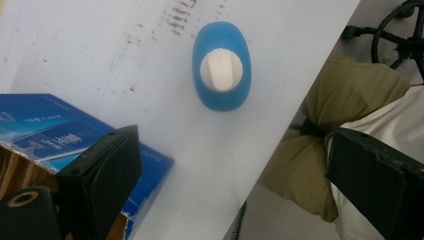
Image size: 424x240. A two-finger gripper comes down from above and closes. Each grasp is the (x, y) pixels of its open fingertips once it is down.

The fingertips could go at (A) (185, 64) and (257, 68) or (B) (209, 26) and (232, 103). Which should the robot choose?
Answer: A

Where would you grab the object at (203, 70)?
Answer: [[182, 63], [260, 67]]

